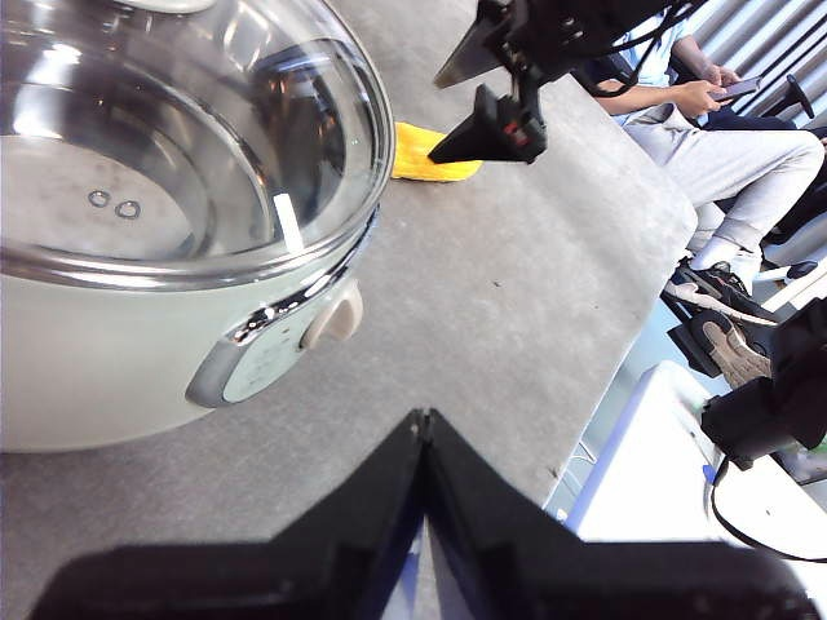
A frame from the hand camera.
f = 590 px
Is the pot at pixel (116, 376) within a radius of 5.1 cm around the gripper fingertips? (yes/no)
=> No
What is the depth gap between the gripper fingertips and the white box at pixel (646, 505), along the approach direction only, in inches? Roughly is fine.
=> 10 in
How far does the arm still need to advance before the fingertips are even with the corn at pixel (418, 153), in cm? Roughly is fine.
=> 39 cm
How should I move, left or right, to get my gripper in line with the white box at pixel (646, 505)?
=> Right
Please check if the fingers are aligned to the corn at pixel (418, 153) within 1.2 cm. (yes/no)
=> No
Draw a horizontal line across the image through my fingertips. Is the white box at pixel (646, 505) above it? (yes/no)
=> No
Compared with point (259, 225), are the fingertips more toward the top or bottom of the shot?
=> Bottom
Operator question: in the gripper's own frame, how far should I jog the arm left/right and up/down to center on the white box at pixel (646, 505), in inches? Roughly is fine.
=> Right: 6 in; down: 8 in
